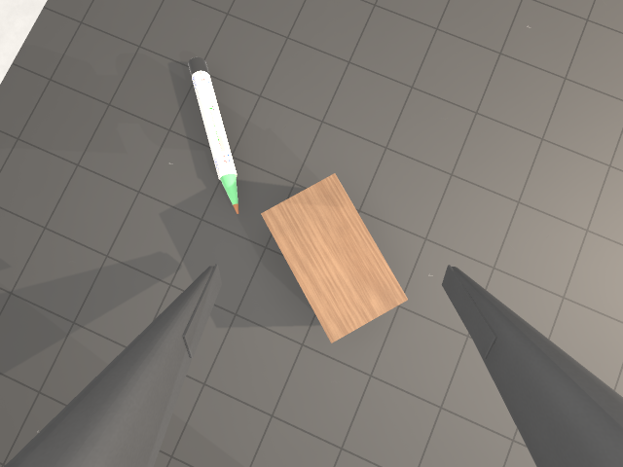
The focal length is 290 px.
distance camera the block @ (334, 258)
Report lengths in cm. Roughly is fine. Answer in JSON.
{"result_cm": 18}
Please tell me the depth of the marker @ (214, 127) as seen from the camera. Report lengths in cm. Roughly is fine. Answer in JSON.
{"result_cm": 23}
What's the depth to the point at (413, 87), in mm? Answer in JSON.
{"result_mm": 247}
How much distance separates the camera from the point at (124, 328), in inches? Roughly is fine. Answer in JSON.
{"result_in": 9}
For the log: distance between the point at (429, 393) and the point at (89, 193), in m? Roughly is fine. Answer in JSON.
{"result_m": 0.32}
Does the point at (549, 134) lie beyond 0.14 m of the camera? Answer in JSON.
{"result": true}
